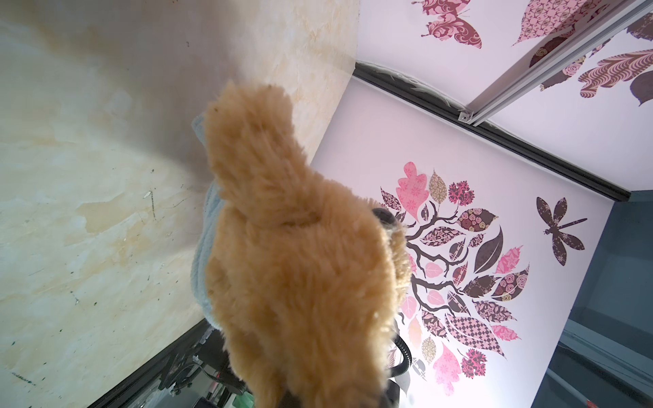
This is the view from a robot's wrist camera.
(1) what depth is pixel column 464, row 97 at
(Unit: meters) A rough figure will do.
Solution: 0.72 meters
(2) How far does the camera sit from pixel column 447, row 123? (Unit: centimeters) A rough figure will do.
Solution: 78 centimeters
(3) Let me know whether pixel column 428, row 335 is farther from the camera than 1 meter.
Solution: no
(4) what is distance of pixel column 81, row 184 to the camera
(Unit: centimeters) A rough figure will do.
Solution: 15 centimeters
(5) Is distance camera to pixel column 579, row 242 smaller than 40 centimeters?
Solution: no
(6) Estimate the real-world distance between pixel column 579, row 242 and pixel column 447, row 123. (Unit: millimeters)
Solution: 548 millimeters
